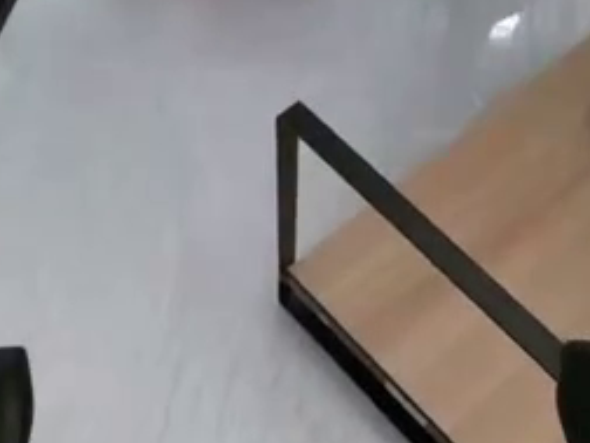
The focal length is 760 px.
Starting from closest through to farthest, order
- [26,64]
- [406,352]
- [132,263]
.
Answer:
1. [406,352]
2. [132,263]
3. [26,64]

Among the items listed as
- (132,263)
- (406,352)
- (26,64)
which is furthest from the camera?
(26,64)

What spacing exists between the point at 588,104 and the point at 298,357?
22.1 centimetres

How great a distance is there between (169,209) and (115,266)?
5.2 centimetres

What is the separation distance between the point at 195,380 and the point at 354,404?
92 mm

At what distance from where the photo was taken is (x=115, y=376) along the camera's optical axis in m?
0.435

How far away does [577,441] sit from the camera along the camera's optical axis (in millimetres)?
105

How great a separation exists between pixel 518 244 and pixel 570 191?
4.4 cm

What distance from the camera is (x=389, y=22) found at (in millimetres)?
565

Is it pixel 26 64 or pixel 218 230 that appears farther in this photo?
pixel 26 64

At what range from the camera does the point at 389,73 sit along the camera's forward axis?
0.540m

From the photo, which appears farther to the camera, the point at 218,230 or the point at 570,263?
the point at 218,230

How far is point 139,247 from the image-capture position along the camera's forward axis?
477 mm

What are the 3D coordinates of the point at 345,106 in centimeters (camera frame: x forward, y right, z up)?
(52.5, 3.3, 7.8)

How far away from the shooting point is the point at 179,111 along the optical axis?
528 millimetres

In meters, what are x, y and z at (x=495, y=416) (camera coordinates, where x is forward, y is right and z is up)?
(0.378, 0.098, -0.096)

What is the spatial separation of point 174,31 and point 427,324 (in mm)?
299

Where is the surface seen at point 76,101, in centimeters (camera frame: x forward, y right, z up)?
(53.3, -15.8, 8.6)

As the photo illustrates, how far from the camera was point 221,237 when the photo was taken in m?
0.481

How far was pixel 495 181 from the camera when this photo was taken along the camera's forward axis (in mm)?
428

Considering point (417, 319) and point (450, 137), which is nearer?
point (417, 319)

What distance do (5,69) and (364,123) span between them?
0.266 m

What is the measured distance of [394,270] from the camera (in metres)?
0.419
